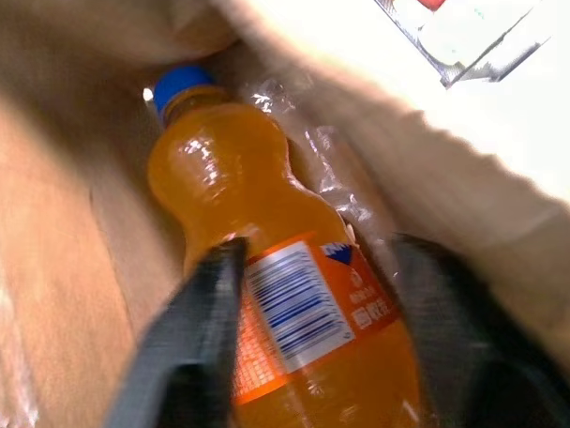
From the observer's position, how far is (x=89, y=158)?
5.89 inches

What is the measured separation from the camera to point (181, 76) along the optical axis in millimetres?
137

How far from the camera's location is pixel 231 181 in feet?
0.361

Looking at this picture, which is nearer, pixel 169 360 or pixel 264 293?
pixel 169 360

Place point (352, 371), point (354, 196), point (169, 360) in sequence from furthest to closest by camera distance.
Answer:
point (354, 196) → point (352, 371) → point (169, 360)

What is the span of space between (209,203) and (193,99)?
0.044 meters

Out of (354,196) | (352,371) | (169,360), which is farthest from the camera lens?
(354,196)

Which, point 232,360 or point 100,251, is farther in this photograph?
point 100,251

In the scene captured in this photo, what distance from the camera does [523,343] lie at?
0.063 m

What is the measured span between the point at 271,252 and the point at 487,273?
5.2cm

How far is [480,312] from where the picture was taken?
0.067m

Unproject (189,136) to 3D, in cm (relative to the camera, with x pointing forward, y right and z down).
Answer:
(11.6, -3.0, -2.4)

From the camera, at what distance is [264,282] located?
0.100 meters

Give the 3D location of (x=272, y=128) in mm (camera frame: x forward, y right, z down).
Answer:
(119, -4, -28)

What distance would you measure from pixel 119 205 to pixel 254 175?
0.068m

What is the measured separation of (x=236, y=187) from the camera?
0.360 ft

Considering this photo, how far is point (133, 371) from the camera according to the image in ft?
0.201

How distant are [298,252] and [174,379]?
0.049 meters

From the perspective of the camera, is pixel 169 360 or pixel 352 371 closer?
pixel 169 360

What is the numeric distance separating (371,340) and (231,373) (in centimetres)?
3.8

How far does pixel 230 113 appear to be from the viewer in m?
0.116

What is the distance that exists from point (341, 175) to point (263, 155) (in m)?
0.029

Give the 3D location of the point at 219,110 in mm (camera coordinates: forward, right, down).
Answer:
(117, -21, -33)
